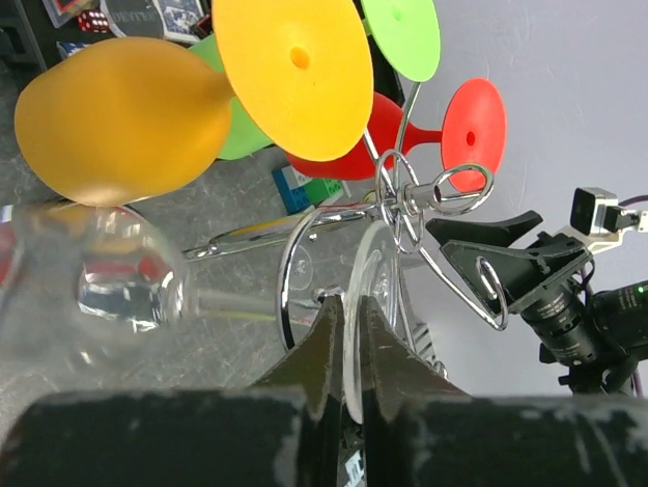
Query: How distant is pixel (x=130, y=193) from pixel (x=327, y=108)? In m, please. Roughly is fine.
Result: about 0.12 metres
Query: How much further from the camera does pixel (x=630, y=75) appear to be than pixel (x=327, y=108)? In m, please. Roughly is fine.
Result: about 0.50 metres
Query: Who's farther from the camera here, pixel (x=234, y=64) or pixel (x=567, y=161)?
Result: pixel (x=567, y=161)
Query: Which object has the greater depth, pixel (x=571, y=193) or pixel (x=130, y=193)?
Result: pixel (x=571, y=193)
